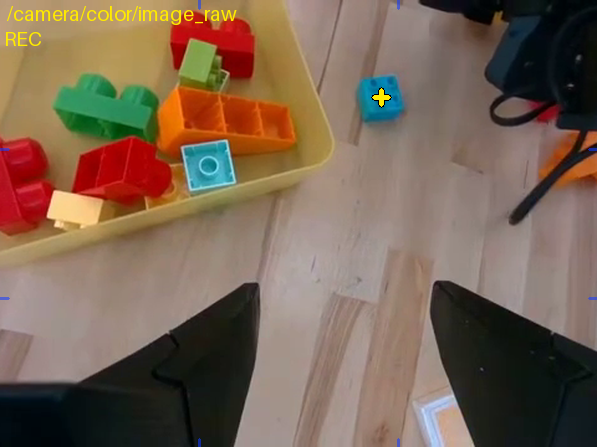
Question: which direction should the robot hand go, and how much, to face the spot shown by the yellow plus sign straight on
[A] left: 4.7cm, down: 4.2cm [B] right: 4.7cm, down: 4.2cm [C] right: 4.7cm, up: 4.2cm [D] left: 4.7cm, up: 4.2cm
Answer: [C]

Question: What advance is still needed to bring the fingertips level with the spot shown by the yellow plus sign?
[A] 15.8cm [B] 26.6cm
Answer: [B]

